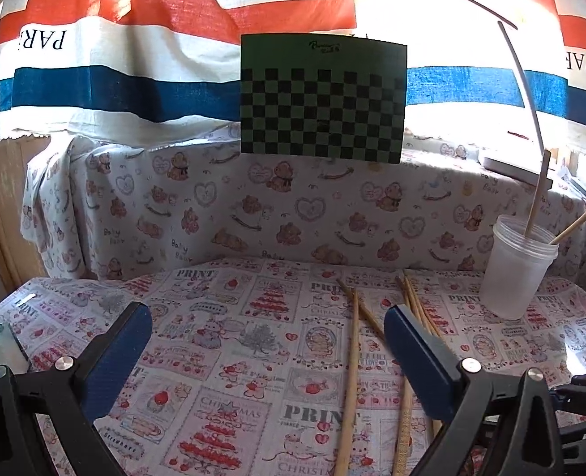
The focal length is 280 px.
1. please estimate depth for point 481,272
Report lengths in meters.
0.340 m
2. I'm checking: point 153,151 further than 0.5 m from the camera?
nope
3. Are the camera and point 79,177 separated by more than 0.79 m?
nope
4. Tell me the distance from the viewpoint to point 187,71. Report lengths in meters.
0.282 m
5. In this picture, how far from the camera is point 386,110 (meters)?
0.250 m
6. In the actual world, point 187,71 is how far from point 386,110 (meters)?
0.245 m
